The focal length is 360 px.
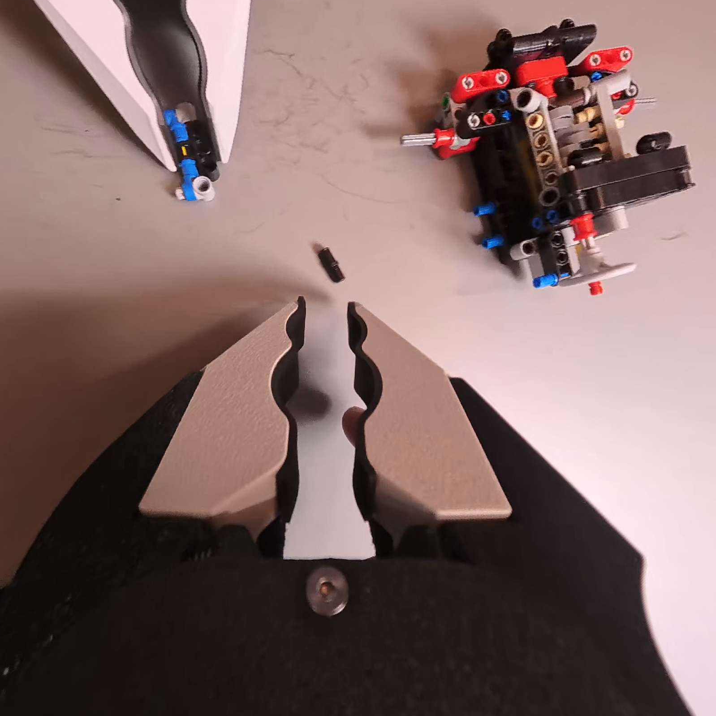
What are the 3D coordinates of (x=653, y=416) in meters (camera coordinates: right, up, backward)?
(0.150, -0.029, -0.201)

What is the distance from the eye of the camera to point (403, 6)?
0.556 ft

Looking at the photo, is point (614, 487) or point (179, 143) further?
point (614, 487)

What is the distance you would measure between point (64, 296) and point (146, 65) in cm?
10.6

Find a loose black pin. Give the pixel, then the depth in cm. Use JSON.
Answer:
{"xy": [331, 265], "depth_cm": 15.7}

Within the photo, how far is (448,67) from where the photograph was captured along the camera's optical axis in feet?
0.574

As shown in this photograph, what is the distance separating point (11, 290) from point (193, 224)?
2.97 inches

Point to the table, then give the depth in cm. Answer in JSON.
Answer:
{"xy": [39, 279], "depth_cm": 13.4}

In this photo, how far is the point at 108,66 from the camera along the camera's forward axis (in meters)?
0.109

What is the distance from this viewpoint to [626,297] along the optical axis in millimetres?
198

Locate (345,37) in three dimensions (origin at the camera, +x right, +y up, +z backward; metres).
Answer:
(-0.007, 0.153, -0.163)

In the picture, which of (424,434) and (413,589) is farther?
(424,434)

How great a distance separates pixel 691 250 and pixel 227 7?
0.816ft

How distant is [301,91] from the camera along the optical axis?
0.158 metres

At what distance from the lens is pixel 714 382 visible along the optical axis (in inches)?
8.26

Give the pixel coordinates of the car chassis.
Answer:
(560,149)

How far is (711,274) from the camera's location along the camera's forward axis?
0.210 meters

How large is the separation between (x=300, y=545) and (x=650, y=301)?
0.213 metres

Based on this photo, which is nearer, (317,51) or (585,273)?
(585,273)

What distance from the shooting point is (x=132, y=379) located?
0.143 meters
